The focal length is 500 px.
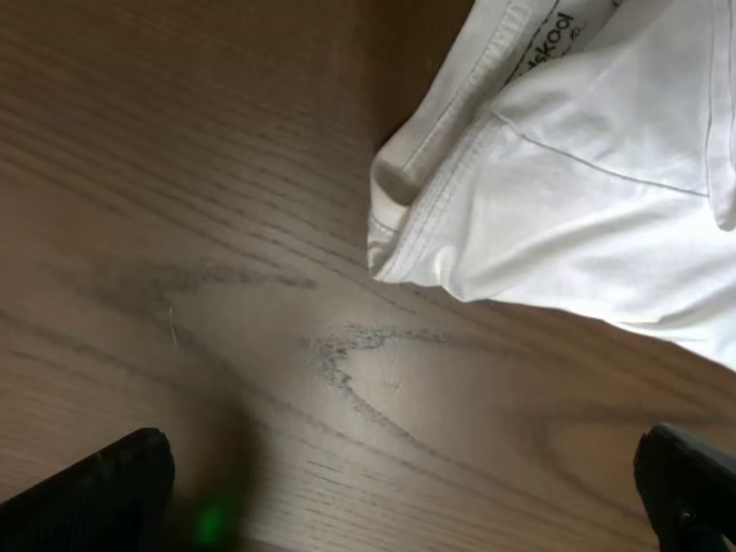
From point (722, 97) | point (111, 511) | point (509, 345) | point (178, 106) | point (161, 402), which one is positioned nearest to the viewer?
point (111, 511)

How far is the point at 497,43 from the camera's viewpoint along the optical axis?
0.614ft

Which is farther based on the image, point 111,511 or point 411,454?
point 411,454

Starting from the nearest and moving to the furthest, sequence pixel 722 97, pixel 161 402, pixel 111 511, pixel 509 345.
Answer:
1. pixel 111 511
2. pixel 722 97
3. pixel 509 345
4. pixel 161 402

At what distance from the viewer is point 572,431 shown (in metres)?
0.249

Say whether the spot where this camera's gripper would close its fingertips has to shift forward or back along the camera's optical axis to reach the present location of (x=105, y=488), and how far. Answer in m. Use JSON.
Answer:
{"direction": "back", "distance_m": 0.018}

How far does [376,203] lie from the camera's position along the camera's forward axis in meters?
0.214

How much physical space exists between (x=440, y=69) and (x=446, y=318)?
10.8 cm

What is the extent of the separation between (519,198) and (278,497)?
0.205 m

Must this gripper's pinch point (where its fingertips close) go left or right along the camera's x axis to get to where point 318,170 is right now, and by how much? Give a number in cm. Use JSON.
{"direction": "left", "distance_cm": 2.7}

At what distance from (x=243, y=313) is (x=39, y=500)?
6.75 inches

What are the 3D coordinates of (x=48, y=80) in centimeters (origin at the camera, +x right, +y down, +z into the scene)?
(-12.8, -7.8, 20.8)

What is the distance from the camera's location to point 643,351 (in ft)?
0.759

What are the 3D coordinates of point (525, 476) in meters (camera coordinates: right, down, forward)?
(0.085, 0.108, 0.261)

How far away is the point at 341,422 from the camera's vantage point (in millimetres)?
255

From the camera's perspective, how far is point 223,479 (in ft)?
0.895

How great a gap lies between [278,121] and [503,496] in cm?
22.2

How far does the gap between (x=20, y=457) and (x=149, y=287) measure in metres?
0.129

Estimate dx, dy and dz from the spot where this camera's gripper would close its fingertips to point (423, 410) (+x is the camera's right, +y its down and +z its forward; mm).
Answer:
(22, 34, 155)

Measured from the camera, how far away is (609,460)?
0.254 m

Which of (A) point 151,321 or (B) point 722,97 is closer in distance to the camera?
(B) point 722,97

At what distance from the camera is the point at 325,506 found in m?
0.275

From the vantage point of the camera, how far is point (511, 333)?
0.762ft

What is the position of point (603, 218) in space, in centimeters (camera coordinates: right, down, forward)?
(9.3, -2.3, 19.0)

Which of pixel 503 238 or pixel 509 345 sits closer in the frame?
pixel 503 238

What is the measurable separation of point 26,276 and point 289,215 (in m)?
0.126

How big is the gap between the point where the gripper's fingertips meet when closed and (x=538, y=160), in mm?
124
